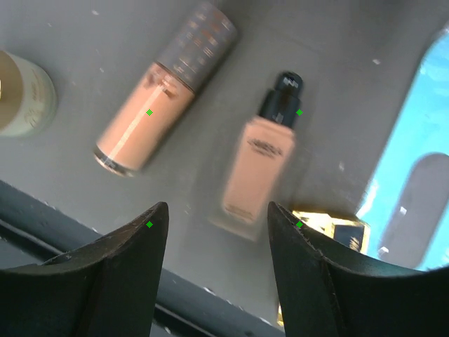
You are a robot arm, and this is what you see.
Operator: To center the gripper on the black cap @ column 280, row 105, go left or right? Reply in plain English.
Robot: Right, as far as I can tell.
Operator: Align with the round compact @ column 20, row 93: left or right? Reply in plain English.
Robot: Pretty sure it's left.
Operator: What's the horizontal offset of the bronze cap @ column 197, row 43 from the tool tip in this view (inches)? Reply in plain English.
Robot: Estimate: 0.5 inches left.
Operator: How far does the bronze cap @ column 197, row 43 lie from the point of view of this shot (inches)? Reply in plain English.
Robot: Roughly 6.4 inches.
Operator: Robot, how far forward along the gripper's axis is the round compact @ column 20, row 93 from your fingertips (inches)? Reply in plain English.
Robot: About 2.6 inches, forward only.
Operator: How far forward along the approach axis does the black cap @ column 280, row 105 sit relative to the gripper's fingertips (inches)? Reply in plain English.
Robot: Looks like 2.1 inches.
